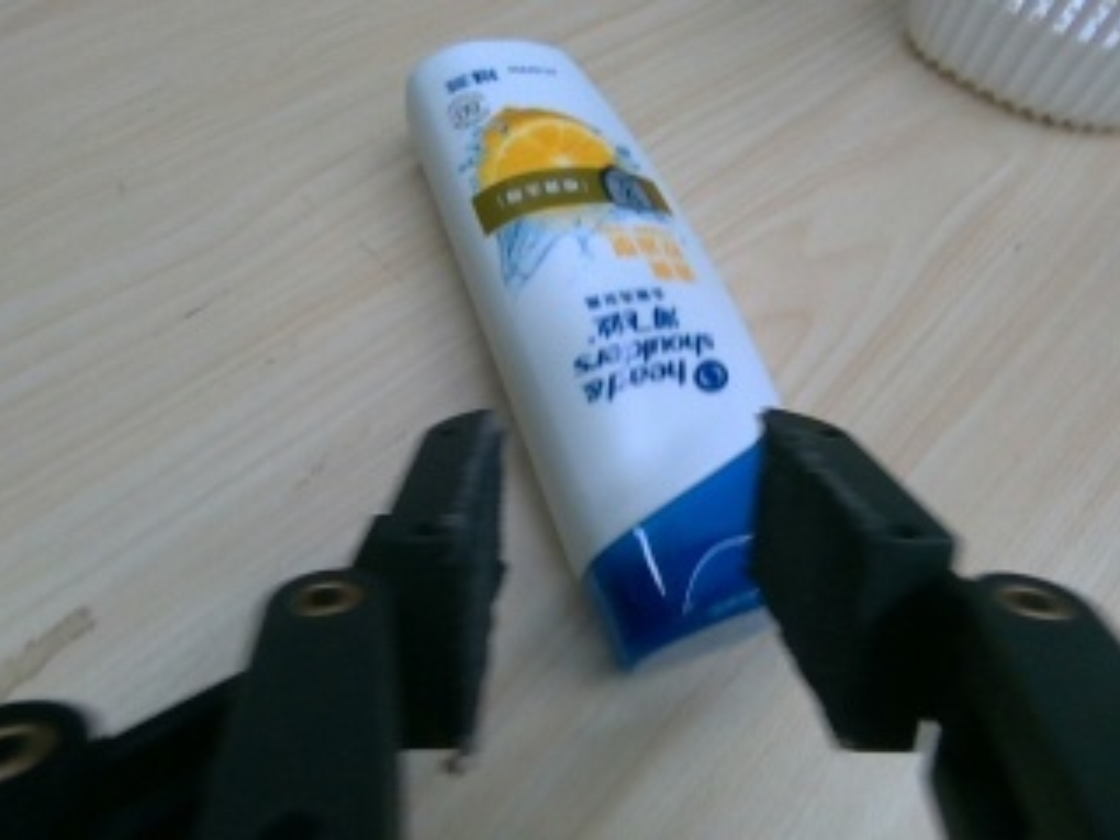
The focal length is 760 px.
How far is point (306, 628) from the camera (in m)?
0.064
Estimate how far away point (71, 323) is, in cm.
19.3
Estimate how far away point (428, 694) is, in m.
0.076
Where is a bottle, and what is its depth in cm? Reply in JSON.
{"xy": [638, 383], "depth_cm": 15.4}
